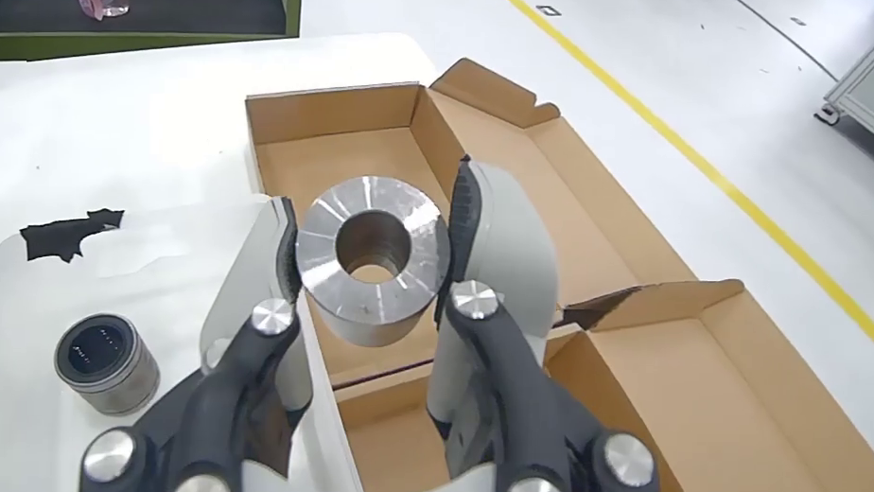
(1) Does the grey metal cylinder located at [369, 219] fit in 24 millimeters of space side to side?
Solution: No
